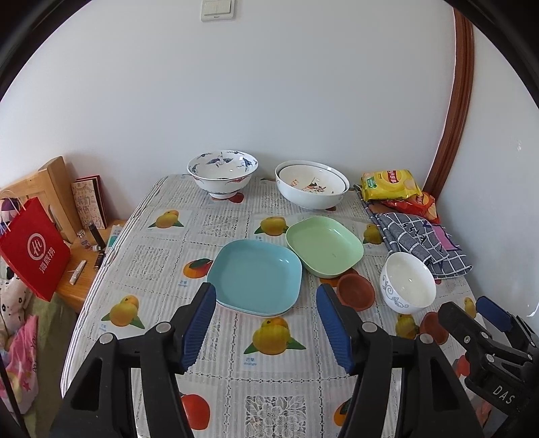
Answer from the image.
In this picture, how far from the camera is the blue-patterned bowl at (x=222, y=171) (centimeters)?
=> 56.9
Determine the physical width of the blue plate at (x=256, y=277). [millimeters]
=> 146
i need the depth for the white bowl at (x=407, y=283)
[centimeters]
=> 33.7
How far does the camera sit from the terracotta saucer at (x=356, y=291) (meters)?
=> 0.330
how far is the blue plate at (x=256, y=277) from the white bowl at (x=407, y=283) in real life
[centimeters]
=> 30.1
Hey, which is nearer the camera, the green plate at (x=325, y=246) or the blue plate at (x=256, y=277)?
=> blue plate
